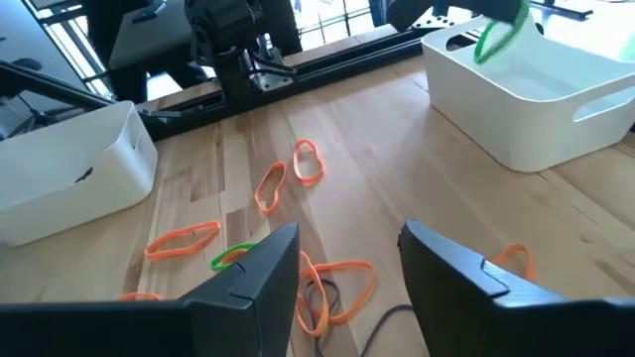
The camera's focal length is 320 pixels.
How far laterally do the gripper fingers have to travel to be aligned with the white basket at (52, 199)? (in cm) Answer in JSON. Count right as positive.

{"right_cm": -31.0}

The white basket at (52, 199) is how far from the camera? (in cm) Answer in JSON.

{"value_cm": 35.0}

